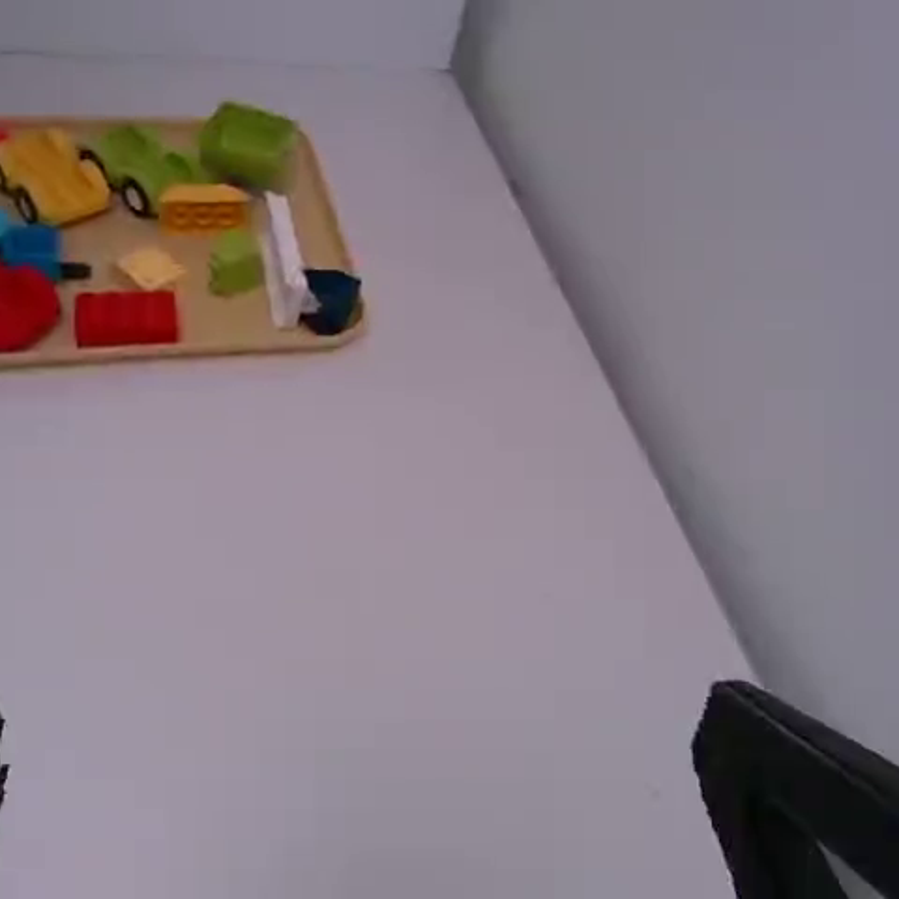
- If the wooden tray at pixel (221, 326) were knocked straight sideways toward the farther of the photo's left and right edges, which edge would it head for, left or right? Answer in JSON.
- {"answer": "right"}
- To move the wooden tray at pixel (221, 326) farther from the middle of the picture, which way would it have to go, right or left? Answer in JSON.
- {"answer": "left"}
